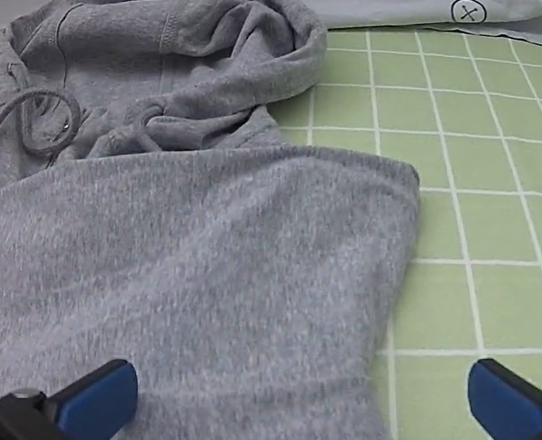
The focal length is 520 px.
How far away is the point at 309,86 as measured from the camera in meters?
0.327

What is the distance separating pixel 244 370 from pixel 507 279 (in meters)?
0.127

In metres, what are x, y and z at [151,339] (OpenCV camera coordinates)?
(-0.044, 0.044, 0.186)

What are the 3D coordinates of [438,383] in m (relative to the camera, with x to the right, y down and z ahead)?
(0.065, 0.064, 0.190)

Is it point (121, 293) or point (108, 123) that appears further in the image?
point (108, 123)

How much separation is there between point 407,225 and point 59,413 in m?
0.172

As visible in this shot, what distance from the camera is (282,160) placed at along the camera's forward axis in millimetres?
234

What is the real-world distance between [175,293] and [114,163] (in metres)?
0.067

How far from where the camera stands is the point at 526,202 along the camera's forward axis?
25.1 cm

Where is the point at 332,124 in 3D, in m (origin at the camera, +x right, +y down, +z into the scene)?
(0.036, -0.056, 0.300)

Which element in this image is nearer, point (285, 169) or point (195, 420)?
point (195, 420)

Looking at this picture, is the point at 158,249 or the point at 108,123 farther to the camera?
the point at 108,123

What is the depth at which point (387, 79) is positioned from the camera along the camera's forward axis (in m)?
0.332

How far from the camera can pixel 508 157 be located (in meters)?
0.275

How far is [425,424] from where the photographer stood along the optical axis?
0.179m

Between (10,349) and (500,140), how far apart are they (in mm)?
281

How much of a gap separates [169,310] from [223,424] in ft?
0.175

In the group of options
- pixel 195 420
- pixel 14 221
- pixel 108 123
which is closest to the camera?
pixel 195 420

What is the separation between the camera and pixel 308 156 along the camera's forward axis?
0.235 metres

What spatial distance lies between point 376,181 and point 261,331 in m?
0.089

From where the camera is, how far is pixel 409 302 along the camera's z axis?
216mm

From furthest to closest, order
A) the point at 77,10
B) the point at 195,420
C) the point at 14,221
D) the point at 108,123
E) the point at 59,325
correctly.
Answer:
the point at 77,10 > the point at 108,123 > the point at 14,221 > the point at 59,325 > the point at 195,420

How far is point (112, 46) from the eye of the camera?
331 millimetres
